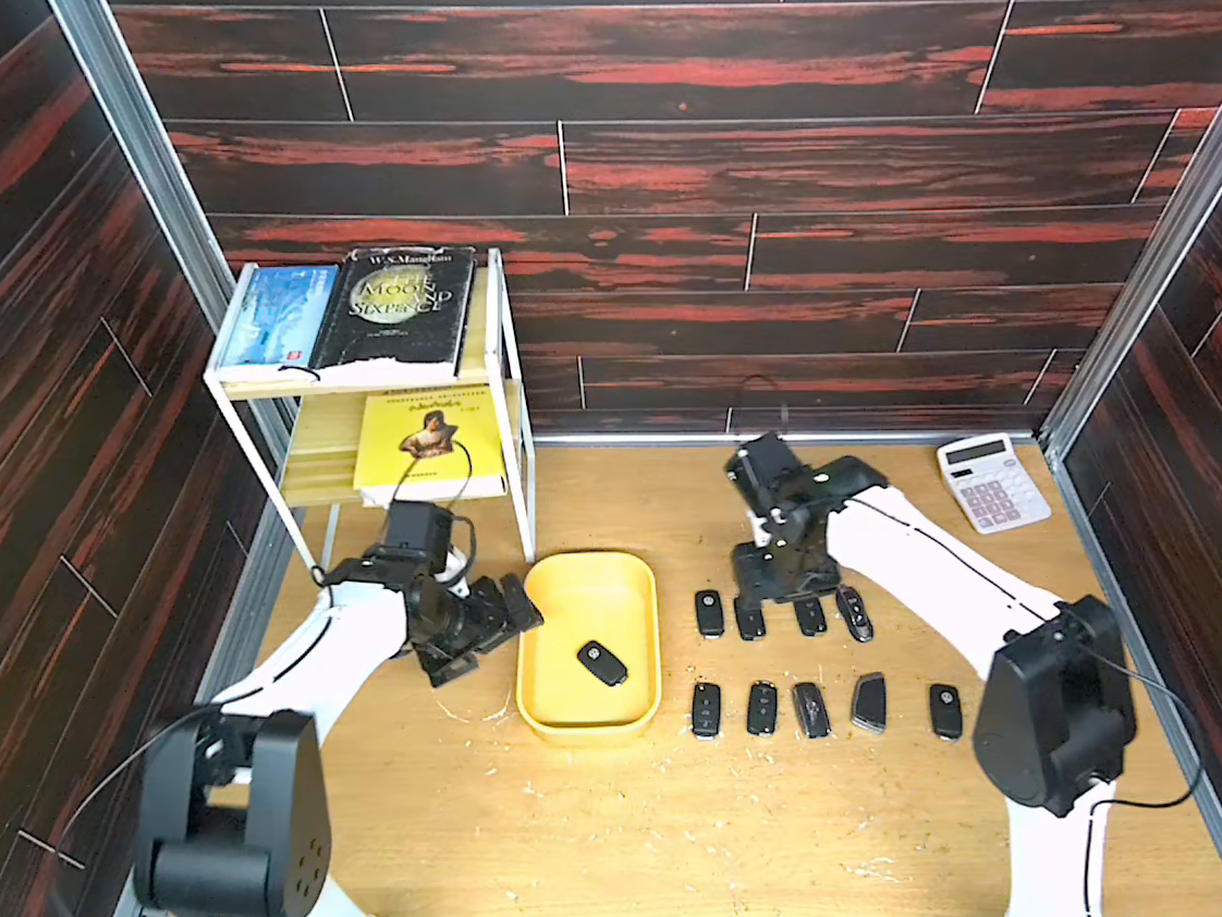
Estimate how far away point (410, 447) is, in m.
0.96
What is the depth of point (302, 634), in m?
0.57
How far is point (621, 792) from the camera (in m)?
0.89
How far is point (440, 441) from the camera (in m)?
0.96
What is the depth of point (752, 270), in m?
1.02
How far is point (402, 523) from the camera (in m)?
0.74
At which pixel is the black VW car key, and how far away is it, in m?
(600, 660), 0.984 m
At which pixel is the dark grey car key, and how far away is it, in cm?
(868, 692), 96.0 cm
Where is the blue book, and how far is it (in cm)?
(282, 320), 87.0 cm
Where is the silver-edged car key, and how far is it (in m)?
(813, 718), 0.931 m
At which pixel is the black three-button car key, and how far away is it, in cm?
(765, 698), 95.1 cm
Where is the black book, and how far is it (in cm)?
(386, 304), 88.0 cm
